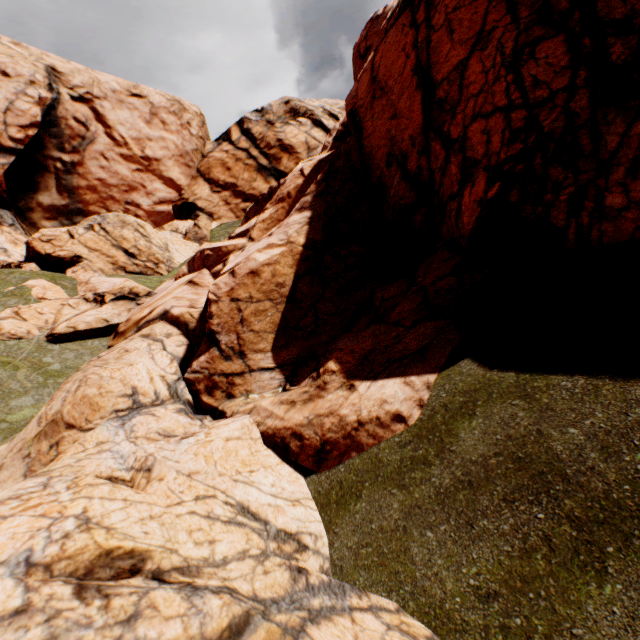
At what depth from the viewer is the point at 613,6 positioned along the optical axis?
8.60 metres

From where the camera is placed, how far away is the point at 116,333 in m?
16.8

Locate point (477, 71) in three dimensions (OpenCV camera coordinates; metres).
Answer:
(5.05, -7.97, 10.27)

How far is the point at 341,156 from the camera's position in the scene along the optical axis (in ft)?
50.7

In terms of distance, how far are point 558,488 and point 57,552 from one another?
7.79 meters

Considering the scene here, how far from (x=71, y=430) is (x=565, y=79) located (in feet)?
58.6

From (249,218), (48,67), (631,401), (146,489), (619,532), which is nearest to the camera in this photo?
(619,532)

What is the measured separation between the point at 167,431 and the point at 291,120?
42486 mm

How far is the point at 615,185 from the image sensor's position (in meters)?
8.49

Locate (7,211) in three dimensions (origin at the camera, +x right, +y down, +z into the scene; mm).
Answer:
(-26978, -9367, 27625)

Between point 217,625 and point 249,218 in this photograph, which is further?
point 249,218

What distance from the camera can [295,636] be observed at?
4.60 meters

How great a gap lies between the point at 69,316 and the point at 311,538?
17392mm

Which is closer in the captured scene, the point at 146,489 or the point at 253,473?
the point at 146,489

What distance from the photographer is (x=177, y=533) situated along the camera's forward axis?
5.74m

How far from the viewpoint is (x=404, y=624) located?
532 centimetres

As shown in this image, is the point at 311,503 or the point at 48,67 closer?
the point at 311,503

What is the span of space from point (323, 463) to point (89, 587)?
5.61 m

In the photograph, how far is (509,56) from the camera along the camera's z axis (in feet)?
31.1

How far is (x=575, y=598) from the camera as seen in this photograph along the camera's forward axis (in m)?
4.67

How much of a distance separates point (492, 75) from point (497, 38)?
102cm

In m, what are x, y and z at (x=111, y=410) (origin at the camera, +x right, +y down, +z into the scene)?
(-6.71, 2.91, 10.30)

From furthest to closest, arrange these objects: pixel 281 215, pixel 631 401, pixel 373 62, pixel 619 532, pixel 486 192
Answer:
1. pixel 281 215
2. pixel 373 62
3. pixel 486 192
4. pixel 631 401
5. pixel 619 532
